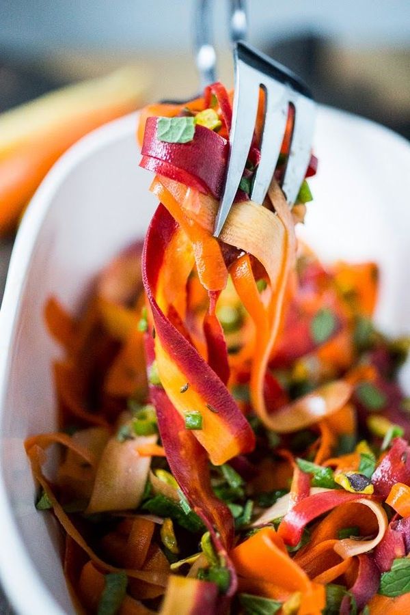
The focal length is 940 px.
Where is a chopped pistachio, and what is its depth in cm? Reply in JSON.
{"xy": [354, 482], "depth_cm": 26.4}
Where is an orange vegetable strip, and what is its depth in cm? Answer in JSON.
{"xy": [74, 531], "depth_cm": 26.0}
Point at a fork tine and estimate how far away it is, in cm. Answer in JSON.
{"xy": [238, 136], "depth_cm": 27.1}
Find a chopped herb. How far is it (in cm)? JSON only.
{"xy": [173, 512], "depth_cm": 27.2}
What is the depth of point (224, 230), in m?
0.267
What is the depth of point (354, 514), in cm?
26.5
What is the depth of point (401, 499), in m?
0.258
